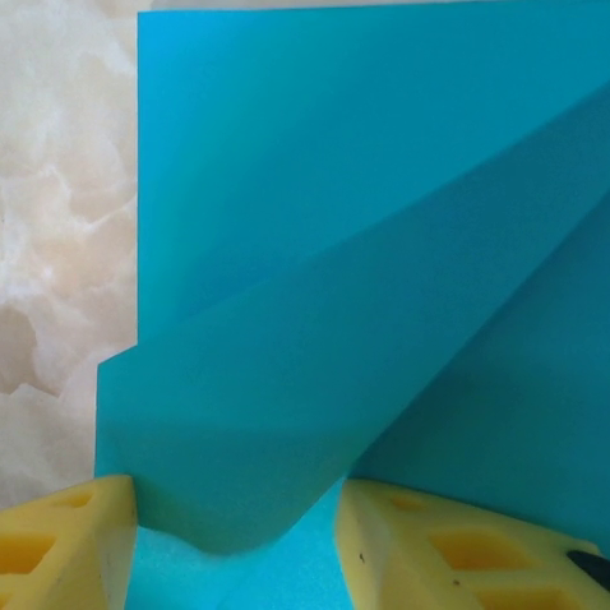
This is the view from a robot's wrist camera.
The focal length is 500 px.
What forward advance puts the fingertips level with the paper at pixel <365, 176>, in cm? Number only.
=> 0.6
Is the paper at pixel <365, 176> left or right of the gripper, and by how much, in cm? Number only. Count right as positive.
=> 1.8
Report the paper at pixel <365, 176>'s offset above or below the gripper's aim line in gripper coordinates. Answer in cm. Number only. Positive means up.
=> 5.8
